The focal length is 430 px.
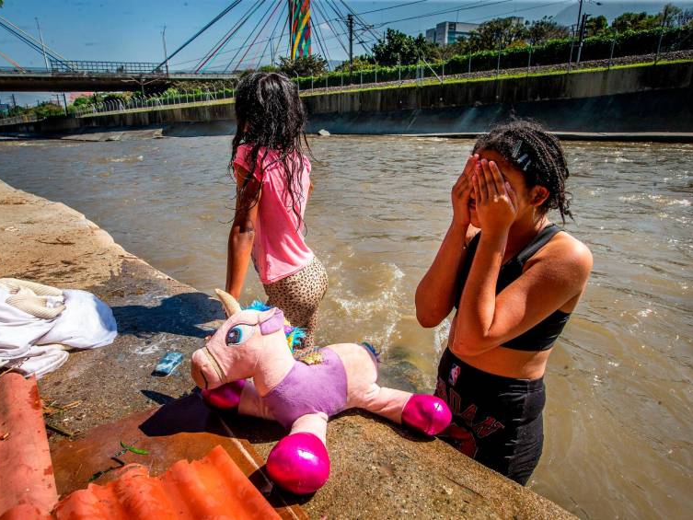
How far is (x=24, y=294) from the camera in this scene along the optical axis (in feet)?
8.24

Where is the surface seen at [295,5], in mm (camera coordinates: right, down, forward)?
(-7634, -38513, 65478)

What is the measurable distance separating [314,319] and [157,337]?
1.00 meters

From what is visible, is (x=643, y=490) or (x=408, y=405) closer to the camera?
(x=408, y=405)

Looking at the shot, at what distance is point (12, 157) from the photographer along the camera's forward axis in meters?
21.6

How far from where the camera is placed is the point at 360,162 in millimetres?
14919

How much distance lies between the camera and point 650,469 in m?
2.34

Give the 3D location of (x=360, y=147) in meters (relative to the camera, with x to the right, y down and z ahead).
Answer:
(0.64, -5.17, 19.93)

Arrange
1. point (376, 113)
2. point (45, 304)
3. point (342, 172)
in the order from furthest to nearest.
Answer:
point (376, 113), point (342, 172), point (45, 304)

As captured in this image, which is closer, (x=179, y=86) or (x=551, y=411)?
(x=551, y=411)

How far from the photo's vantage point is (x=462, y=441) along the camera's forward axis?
72.4 inches

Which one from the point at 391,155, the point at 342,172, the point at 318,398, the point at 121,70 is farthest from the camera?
the point at 121,70

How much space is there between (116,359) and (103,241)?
8.78ft

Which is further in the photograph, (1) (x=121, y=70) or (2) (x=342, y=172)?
(1) (x=121, y=70)

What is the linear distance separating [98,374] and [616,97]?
22869 millimetres

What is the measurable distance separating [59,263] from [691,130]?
21062 millimetres

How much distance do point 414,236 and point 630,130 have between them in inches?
661

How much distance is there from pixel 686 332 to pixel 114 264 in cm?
503

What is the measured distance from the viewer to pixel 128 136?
35630 mm

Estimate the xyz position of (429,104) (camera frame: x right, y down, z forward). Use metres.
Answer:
(5.09, -9.55, 26.57)

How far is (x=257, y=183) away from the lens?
2.21 m

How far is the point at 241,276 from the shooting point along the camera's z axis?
7.76ft

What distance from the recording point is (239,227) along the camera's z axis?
226cm
